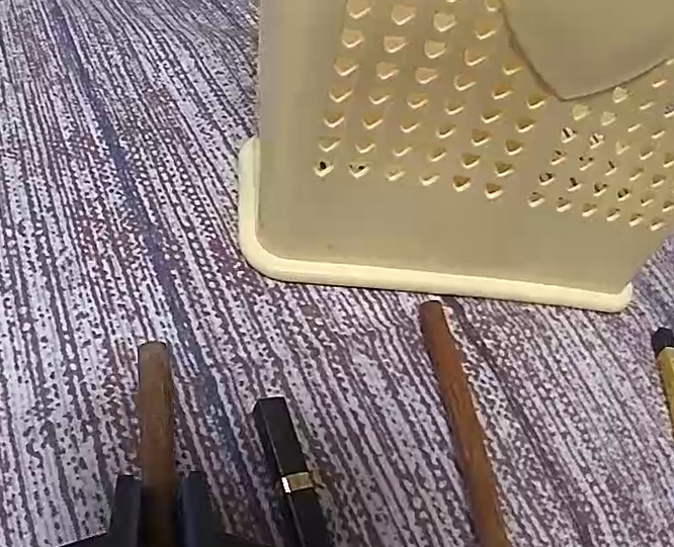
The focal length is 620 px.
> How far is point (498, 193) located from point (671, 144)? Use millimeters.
51
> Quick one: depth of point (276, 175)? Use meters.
0.148
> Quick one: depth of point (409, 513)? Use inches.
5.2
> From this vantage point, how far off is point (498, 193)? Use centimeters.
15.4
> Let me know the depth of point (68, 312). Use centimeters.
14.6
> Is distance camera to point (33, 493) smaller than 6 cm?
no
